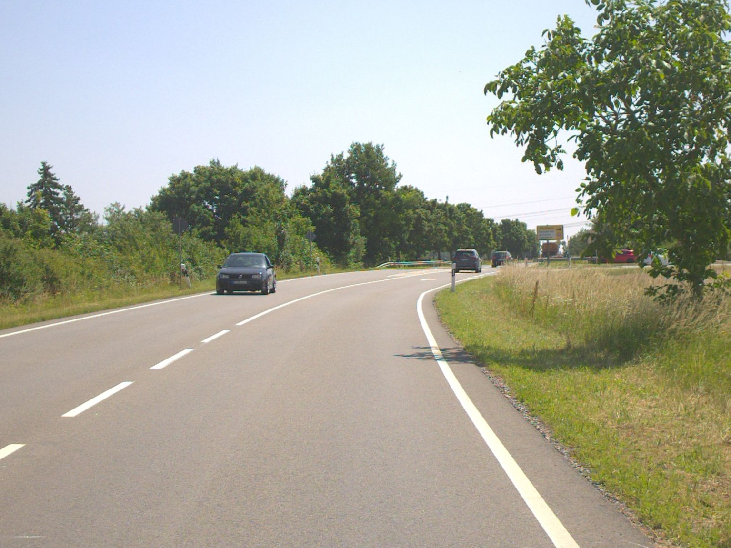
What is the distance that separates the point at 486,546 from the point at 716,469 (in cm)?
388

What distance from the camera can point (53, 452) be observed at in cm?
1213

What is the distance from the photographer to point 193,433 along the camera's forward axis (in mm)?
13394

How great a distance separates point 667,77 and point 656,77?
20 centimetres

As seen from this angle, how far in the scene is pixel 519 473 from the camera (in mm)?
11074

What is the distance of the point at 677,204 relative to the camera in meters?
22.9

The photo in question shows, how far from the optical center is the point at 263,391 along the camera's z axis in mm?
17201

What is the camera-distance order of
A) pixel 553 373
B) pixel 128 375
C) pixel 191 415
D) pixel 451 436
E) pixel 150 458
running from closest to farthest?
pixel 150 458, pixel 451 436, pixel 191 415, pixel 128 375, pixel 553 373

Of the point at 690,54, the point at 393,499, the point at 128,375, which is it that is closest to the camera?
the point at 393,499

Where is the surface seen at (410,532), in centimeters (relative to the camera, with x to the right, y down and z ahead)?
(24, 138, 880)

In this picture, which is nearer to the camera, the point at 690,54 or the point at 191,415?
the point at 191,415

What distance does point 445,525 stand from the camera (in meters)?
9.03

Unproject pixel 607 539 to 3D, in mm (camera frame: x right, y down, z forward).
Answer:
(1278, 1388, 8603)

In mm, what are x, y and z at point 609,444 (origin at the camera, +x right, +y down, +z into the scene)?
(1908, 1325, 12759)

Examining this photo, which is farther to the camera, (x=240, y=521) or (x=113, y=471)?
(x=113, y=471)

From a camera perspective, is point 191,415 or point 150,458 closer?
point 150,458

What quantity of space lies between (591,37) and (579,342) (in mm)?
4981

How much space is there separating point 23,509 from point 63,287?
4071cm

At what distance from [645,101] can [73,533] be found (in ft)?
56.4

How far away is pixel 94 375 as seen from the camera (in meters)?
19.0

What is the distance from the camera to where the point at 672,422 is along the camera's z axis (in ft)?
49.4

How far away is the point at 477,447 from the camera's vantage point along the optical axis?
12.5 metres

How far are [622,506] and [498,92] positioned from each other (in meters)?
15.5
